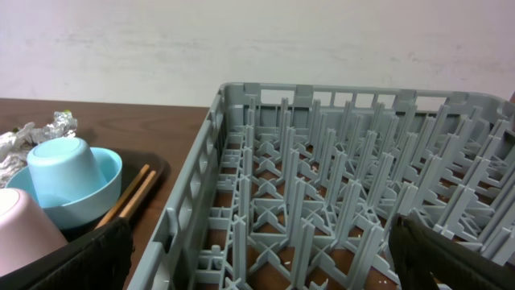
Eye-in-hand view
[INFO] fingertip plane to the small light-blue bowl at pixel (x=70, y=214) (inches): 6
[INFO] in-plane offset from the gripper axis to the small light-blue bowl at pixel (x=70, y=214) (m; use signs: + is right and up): -0.20, -0.11
